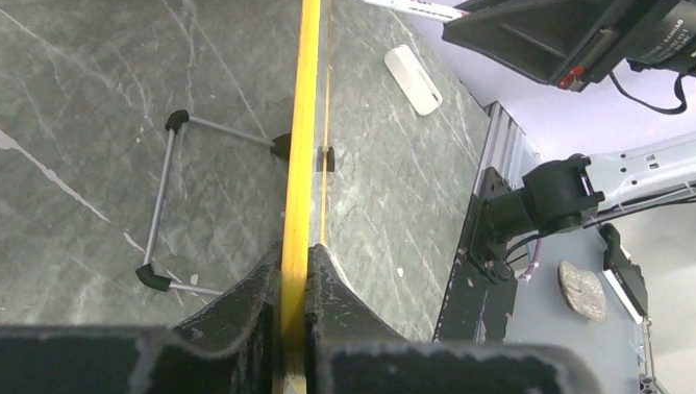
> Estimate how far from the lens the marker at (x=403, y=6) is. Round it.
Its depth is about 31 cm.
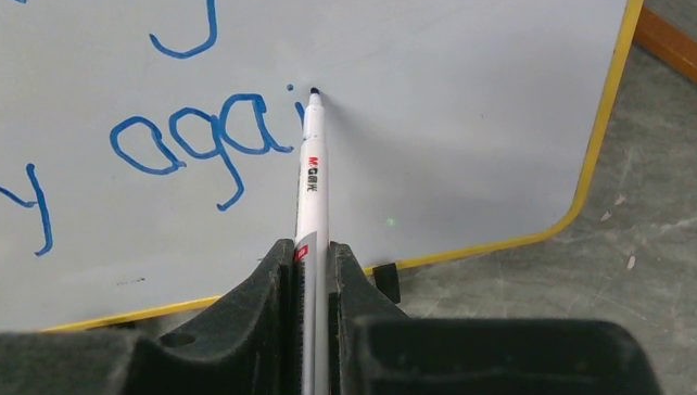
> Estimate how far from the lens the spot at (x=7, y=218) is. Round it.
Its depth is about 20 cm.
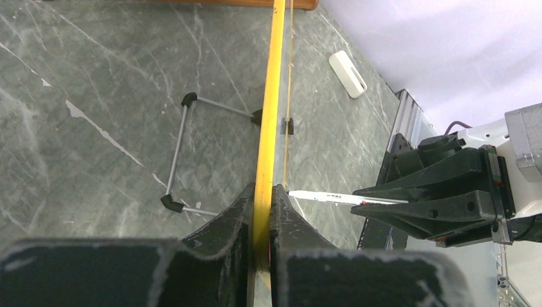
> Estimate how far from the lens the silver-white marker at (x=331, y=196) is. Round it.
Its depth is about 30 cm.
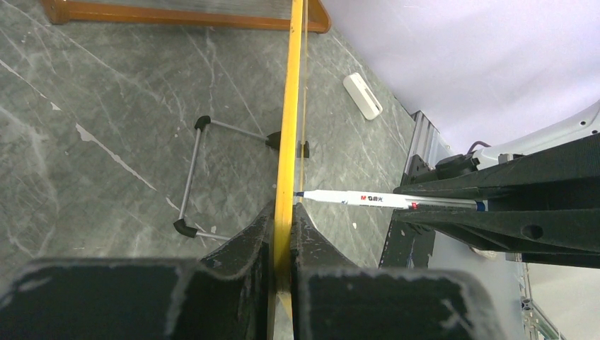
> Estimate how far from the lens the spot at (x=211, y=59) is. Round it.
Its depth is about 45 cm.
